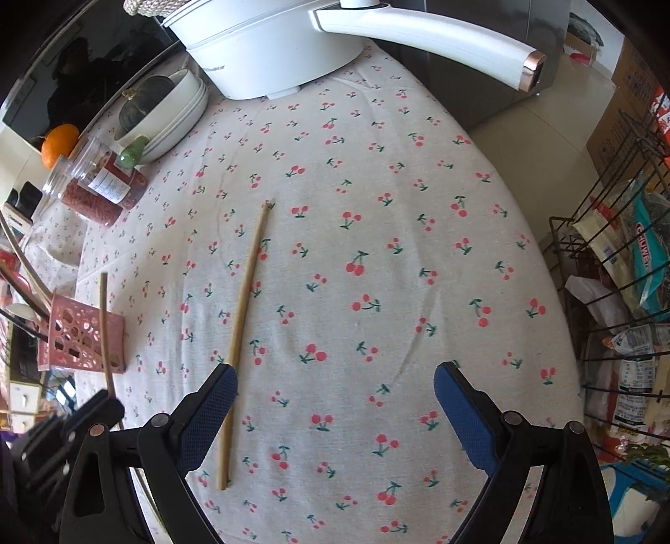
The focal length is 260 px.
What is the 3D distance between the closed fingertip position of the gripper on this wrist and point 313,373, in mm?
37

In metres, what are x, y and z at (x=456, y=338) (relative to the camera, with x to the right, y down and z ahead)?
(0.072, 0.027, 0.143)

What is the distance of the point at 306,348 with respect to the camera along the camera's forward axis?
164 millimetres

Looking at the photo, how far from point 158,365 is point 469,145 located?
342 millimetres

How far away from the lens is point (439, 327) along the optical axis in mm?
147

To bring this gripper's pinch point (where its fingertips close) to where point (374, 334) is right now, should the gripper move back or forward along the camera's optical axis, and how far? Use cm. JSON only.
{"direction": "forward", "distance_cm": 2.7}

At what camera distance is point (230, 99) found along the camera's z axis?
0.272 meters

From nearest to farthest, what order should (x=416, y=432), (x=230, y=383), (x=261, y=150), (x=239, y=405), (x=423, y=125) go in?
(x=230, y=383) < (x=416, y=432) < (x=239, y=405) < (x=423, y=125) < (x=261, y=150)

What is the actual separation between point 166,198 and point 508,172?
2.240 feet

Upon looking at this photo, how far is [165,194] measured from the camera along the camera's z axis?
24.7cm

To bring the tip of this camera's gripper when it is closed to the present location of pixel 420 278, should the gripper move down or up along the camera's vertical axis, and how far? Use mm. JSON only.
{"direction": "up", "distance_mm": 46}

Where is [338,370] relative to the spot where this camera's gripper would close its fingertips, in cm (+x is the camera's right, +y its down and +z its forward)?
(0.0, 1.1, 2.7)

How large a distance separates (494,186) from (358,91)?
180 mm

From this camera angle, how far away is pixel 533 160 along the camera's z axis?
46.4cm

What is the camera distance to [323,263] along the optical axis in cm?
17.7

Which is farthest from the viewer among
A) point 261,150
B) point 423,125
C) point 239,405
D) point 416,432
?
point 261,150

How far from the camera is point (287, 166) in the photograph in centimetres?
20.9

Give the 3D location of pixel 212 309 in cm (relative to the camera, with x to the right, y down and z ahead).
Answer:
(-9.9, 1.2, 19.0)

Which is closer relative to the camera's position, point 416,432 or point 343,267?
point 416,432

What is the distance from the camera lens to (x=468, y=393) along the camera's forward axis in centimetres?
8.2

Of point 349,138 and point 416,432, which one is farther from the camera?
point 349,138

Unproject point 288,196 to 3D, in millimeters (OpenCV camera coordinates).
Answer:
(-40, -81, 200)

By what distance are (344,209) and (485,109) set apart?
1.981 feet

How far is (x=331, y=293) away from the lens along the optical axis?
170 millimetres

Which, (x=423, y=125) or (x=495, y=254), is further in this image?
(x=423, y=125)

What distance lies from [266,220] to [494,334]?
18.6 cm

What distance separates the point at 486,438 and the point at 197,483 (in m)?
0.224
